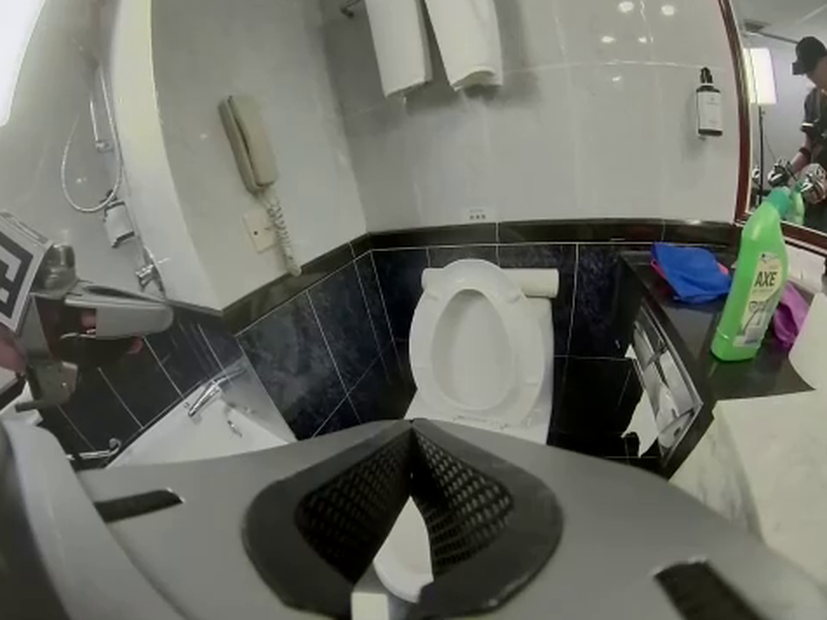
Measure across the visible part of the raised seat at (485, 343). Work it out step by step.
Physical size ~ 34.2 cm
Edge pixels: (410, 343), (544, 343)
Apparent size = 544 - 410 = 134 px
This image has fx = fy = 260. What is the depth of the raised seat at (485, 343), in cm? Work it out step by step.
Distance from the camera = focal length * physical size / apparent size = 260 * 34.2 / 134 = 66.4 cm
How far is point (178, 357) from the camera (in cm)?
92.0
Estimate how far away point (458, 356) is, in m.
0.71
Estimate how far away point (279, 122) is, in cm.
58.4
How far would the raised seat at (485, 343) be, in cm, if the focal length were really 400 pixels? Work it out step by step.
Distance from the camera = focal length * physical size / apparent size = 400 * 34.2 / 134 = 102.1 cm
